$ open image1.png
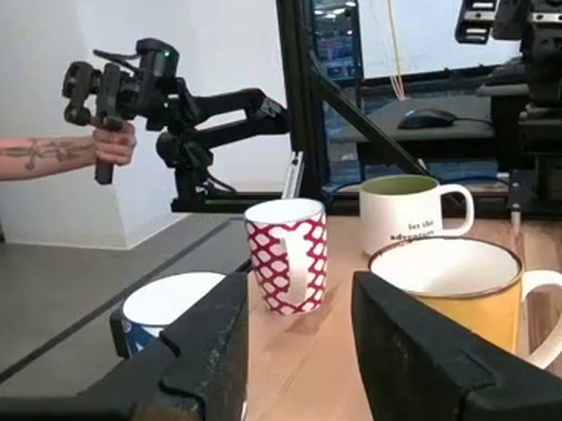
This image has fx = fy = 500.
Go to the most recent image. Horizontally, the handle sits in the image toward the right.
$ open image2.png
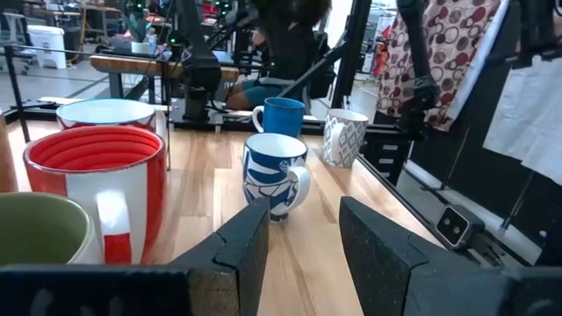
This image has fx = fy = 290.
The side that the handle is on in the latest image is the left.
